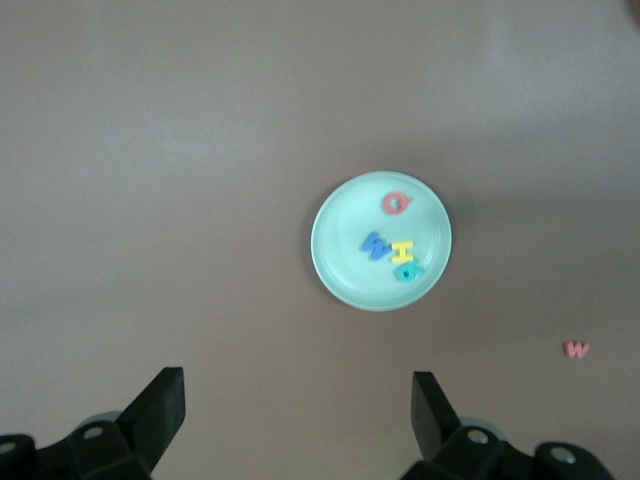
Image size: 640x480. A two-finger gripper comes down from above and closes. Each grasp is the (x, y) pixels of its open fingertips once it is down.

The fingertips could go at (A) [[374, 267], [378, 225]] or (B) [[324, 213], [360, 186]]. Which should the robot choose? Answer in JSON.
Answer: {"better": "A", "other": "too_narrow"}

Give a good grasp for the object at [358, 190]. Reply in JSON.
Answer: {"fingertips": [[356, 255], [391, 231]]}

